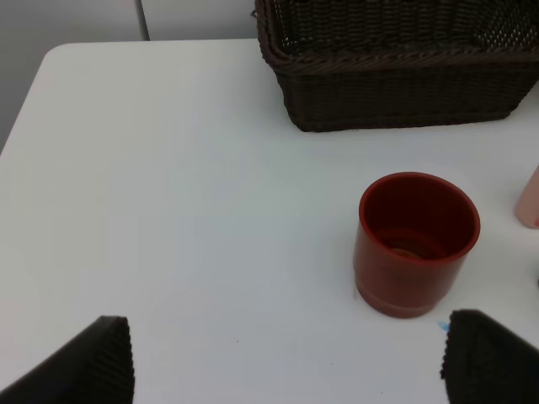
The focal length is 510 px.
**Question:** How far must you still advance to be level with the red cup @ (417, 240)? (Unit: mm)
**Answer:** 292

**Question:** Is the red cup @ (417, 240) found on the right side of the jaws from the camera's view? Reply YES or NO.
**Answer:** YES

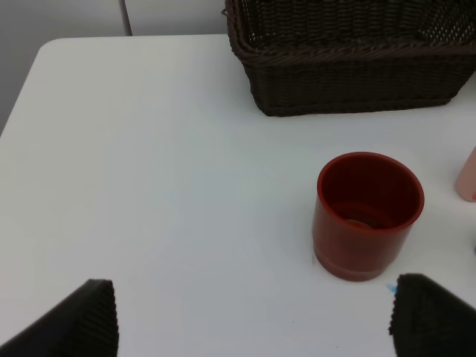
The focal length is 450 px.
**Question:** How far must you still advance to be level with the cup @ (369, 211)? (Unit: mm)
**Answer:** 290

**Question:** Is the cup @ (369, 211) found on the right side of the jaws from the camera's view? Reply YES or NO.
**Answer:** YES

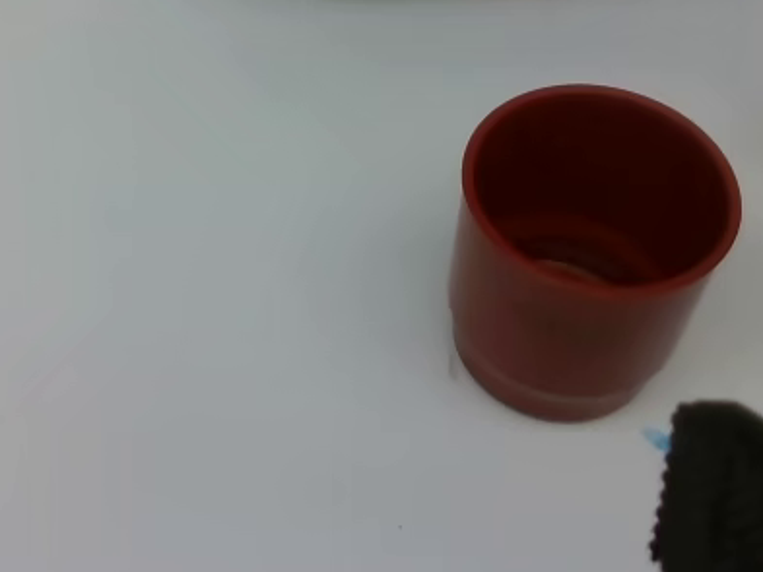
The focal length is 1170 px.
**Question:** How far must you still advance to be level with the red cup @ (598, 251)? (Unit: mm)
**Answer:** 291

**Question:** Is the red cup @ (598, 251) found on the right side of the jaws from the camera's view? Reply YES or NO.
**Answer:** YES

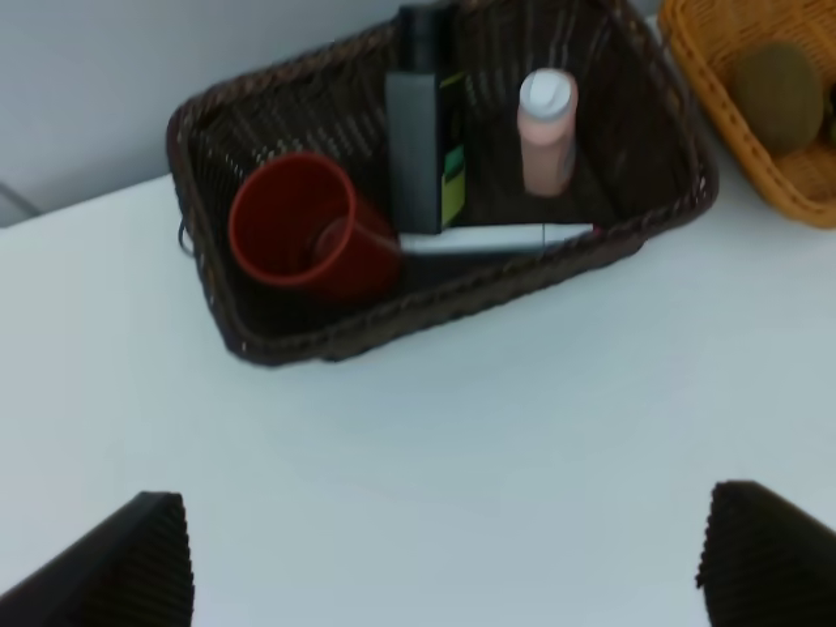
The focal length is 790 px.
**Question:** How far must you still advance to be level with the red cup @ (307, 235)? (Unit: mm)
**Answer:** 403

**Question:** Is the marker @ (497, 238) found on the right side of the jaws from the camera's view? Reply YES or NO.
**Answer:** YES

